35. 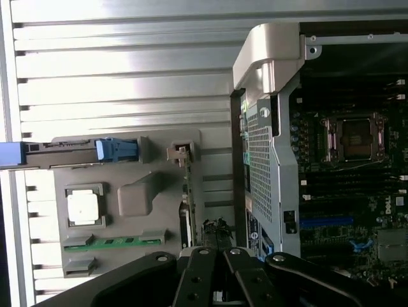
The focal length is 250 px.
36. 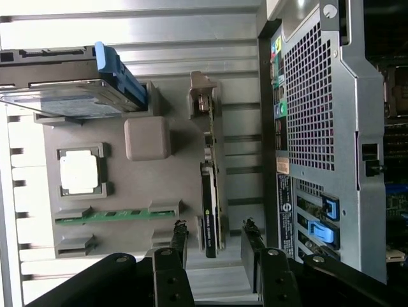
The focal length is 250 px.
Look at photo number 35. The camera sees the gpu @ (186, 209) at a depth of 30.6 centimetres.
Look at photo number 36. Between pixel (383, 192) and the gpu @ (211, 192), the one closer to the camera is pixel (383, 192).
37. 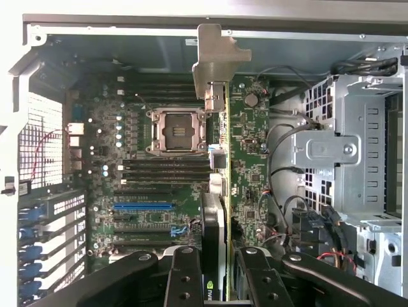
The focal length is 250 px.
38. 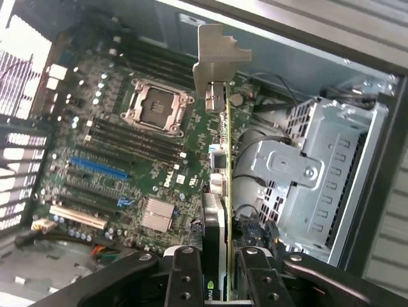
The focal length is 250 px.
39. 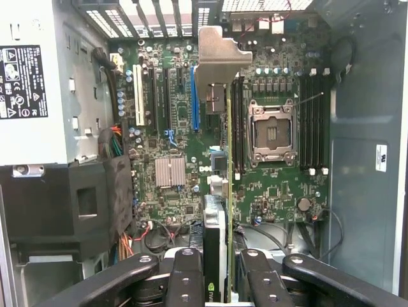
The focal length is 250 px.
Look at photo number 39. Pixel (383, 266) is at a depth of 27.8 centimetres.
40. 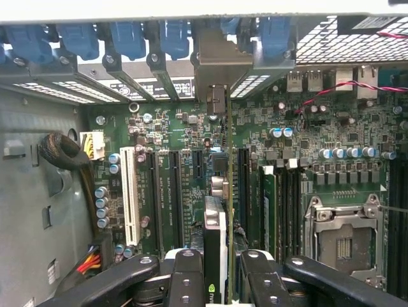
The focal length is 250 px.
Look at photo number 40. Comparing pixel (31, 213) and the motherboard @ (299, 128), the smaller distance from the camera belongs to pixel (31, 213).
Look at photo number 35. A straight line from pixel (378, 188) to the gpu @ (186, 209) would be 28.5 centimetres long.
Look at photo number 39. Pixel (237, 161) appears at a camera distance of 38.4 centimetres.
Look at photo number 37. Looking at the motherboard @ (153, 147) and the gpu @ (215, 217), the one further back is the motherboard.
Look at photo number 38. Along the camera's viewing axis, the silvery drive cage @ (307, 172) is 32.0 centimetres out.
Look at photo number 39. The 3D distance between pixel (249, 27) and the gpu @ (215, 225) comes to 31.9 centimetres.
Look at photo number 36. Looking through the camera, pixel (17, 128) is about 30.9 centimetres away.
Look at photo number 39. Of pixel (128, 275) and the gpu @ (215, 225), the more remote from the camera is the gpu @ (215, 225).
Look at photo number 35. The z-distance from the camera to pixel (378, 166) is 36.6 centimetres.
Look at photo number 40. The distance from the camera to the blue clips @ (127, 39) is 10.0 centimetres.
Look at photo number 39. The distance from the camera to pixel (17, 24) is 22.0 centimetres.
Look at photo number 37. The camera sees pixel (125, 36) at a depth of 25.6 centimetres.
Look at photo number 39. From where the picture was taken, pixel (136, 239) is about 38.0 centimetres away.
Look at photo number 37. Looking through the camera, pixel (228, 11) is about 24.9 centimetres away.
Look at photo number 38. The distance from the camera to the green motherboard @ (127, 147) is 39.0 centimetres.
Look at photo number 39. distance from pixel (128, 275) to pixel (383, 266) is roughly 30.8 centimetres
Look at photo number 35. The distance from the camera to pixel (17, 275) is 37.8 centimetres.
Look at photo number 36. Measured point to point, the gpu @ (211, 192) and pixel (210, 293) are 16.5 centimetres apart.
